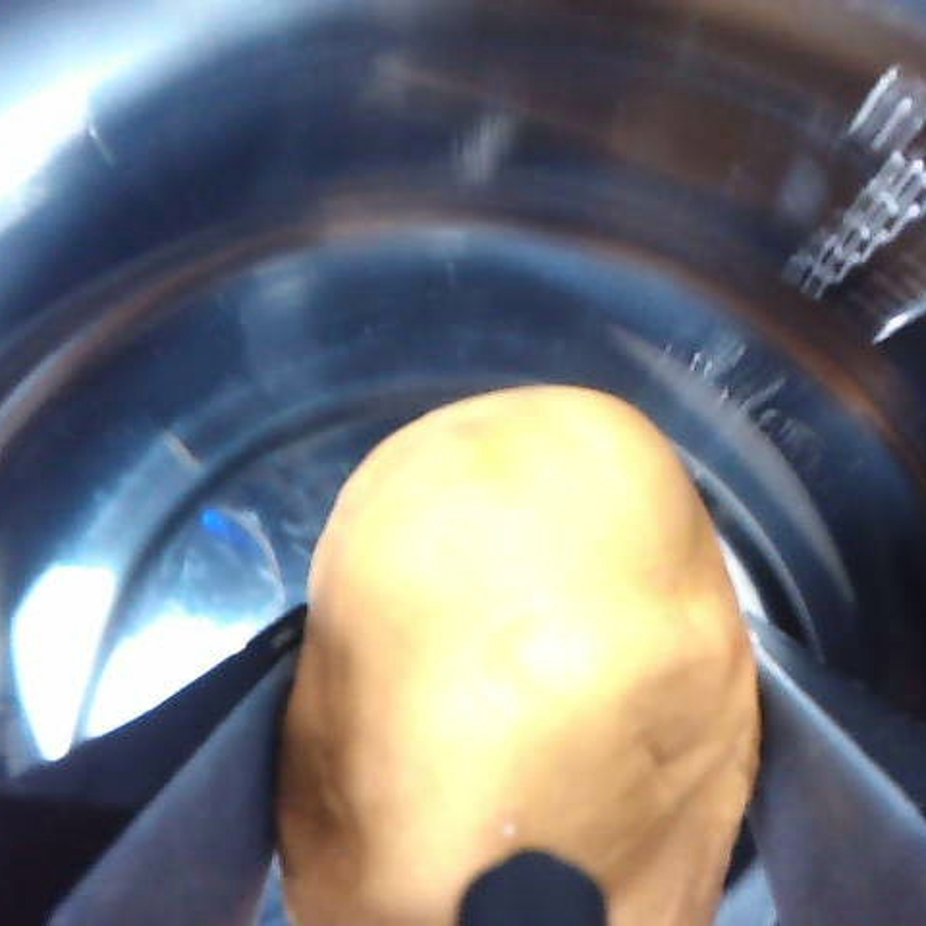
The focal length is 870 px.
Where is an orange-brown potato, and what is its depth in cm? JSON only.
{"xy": [527, 674], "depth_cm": 8.1}
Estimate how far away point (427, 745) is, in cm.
8.2
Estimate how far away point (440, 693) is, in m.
0.083
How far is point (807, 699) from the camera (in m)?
0.100
